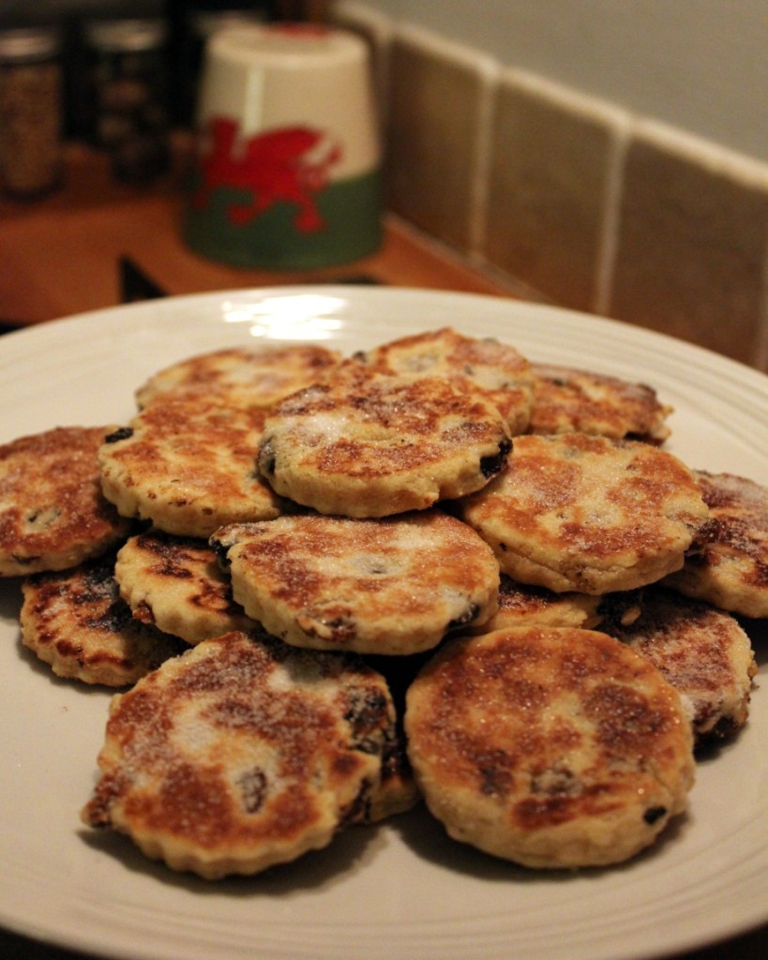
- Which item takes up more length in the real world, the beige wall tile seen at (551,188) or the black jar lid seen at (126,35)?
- the beige wall tile
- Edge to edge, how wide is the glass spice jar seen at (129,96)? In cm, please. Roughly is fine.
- 4 centimetres
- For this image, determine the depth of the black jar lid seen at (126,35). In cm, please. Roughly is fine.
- 93 centimetres
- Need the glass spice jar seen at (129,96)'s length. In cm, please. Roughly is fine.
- 9 centimetres
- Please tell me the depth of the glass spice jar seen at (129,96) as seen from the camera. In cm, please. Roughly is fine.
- 94 centimetres
